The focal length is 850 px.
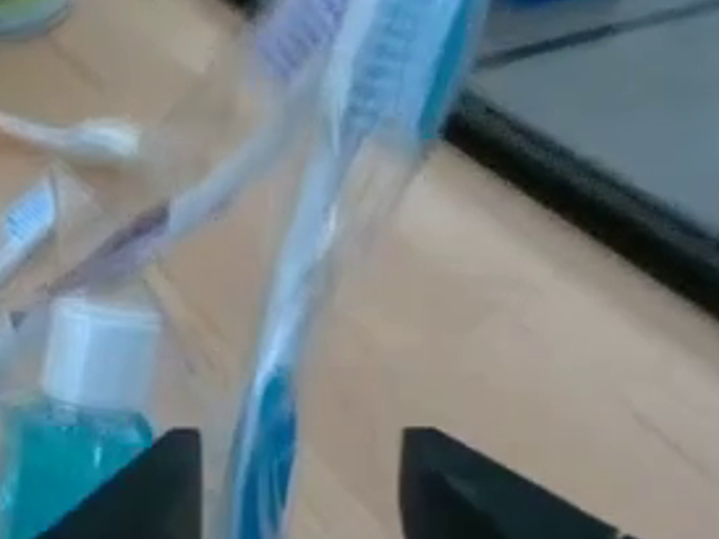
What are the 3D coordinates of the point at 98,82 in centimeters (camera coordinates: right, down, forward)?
(-13.7, -9.8, 43.2)

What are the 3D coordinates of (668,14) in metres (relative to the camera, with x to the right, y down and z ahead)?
(0.965, -0.812, 2.961)

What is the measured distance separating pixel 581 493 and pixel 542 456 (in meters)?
0.02

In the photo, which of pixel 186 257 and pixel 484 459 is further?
pixel 186 257

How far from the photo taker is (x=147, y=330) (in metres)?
0.17

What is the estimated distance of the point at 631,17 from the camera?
9.563 ft

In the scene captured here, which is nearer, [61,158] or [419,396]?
[419,396]

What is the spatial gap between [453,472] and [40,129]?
13.15 inches

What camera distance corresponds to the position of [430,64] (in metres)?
0.12

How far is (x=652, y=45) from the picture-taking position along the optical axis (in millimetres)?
2752

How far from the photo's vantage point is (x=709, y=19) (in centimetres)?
294.1

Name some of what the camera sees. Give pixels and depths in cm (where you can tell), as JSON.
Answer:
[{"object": "teal tube", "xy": [64, 451], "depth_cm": 16.4}, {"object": "blue toothbrush", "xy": [278, 406]}]

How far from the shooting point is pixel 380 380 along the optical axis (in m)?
0.28

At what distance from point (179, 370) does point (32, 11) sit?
29.1 centimetres

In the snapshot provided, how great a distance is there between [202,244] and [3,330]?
0.286 ft

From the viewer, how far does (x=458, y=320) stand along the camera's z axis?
0.31 m

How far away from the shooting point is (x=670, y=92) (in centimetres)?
250.0

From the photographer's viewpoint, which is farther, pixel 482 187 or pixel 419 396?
pixel 482 187
